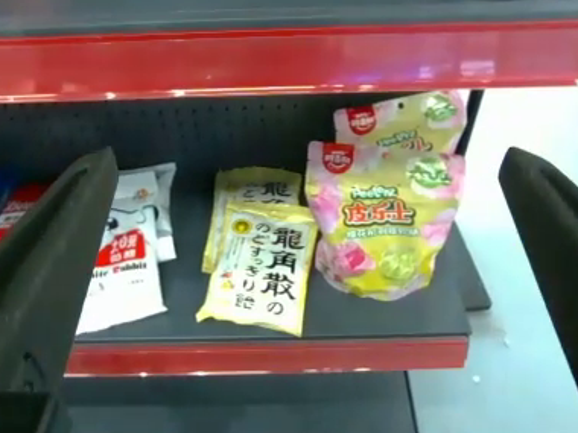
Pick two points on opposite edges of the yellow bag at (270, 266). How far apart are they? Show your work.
Actual size ~ 12.1 cm
Edges: (219, 259), (309, 273)
Apparent size = sqrt((309 - 219)**2 + (273 - 259)**2) = 91 px
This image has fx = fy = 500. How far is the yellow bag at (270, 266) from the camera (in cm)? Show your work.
Depth = focal length * actual size / apparent size = 500 * 12.1 / 91 = 66.5 cm
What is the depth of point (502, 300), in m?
1.225
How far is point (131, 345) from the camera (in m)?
0.624
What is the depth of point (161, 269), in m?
0.697
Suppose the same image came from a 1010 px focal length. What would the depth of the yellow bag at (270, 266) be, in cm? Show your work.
Depth = focal length * actual size / apparent size = 1010 * 12.1 / 91 = 134.3 cm
